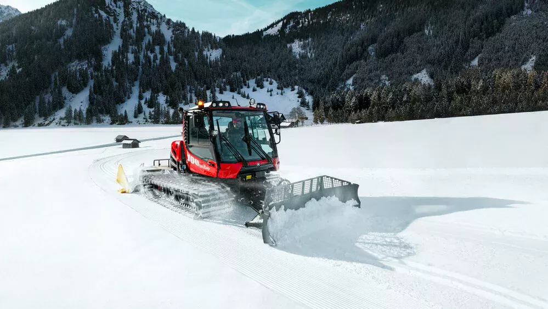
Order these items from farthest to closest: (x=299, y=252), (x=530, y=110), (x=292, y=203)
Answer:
(x=530, y=110) → (x=292, y=203) → (x=299, y=252)

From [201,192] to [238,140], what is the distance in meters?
1.47

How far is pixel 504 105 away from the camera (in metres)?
51.4

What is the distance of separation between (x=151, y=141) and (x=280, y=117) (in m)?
34.6

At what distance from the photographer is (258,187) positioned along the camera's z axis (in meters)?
6.61

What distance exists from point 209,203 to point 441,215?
16.6 feet

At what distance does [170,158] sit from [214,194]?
11.9 feet

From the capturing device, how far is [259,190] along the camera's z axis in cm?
659

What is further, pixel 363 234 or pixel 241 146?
pixel 241 146

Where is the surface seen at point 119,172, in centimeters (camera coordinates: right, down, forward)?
(-507, 60, 959)

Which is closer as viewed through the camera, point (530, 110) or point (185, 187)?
point (185, 187)

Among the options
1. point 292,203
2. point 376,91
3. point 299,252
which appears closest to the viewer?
point 299,252

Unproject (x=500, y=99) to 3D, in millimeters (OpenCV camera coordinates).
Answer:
(41812, -10124, 53781)

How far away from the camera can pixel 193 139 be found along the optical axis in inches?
292

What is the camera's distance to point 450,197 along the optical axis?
26.6 ft

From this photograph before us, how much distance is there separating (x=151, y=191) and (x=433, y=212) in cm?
769

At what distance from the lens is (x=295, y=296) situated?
3469mm

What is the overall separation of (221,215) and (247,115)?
2.43 m

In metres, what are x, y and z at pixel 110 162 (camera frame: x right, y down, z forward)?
(-9.95, 0.50, 17.73)

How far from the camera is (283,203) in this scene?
541 cm

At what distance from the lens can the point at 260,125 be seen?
7.20m

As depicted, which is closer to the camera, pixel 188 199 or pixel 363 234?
pixel 363 234

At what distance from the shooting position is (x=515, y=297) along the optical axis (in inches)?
132
